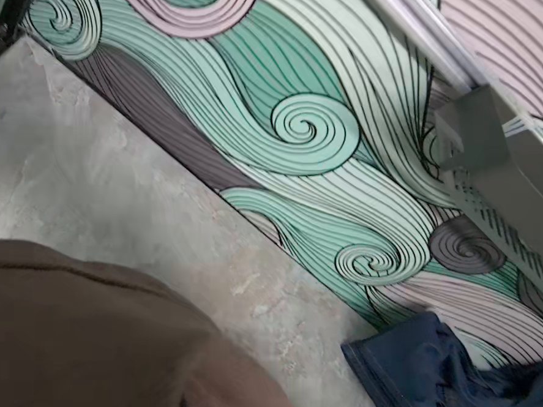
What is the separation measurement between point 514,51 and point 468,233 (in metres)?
0.299

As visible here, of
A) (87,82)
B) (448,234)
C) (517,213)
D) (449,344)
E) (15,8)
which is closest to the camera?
(517,213)

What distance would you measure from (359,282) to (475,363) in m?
0.287

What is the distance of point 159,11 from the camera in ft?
1.740

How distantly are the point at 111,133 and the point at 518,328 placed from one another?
29.79 inches

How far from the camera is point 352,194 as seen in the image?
0.732 metres

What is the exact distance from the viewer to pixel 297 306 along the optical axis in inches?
30.67

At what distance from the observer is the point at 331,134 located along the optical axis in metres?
0.652

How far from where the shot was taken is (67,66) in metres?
0.593

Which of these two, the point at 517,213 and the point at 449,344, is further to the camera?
the point at 449,344

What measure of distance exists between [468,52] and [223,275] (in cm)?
41.2

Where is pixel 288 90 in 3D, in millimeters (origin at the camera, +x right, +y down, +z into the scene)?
(20, -150, 605)

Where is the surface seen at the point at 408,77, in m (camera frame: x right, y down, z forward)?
(0.158, -0.150, 0.572)

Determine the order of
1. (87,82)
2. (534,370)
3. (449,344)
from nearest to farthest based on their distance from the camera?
(87,82), (449,344), (534,370)

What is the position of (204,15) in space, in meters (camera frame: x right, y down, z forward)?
(-0.088, -0.235, 0.531)

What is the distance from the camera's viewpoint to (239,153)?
695 millimetres

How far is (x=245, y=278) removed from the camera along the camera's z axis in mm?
704

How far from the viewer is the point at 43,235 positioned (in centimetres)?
45.7

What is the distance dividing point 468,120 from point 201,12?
1.069ft

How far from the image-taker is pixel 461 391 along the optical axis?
881 mm

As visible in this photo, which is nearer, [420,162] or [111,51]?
[111,51]

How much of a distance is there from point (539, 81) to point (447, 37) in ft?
0.400

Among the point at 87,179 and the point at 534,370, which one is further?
the point at 534,370
